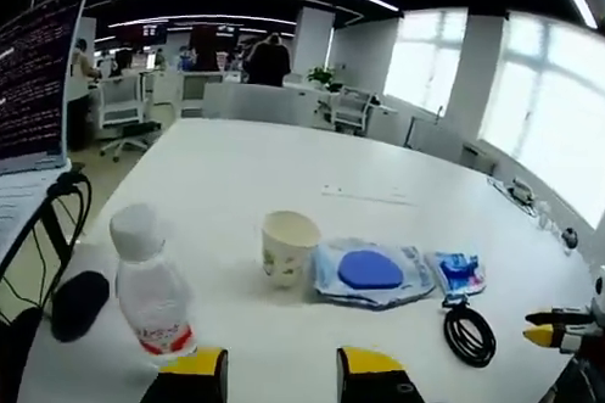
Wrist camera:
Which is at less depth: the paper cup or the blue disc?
paper cup
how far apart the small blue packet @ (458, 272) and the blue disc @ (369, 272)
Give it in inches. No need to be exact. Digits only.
8
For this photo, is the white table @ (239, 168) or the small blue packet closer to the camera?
small blue packet
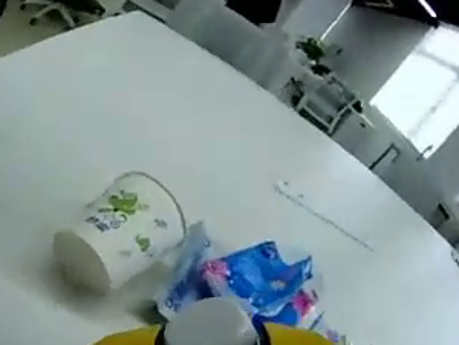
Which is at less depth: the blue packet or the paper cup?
paper cup
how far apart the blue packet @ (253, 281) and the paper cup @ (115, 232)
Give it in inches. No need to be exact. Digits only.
6
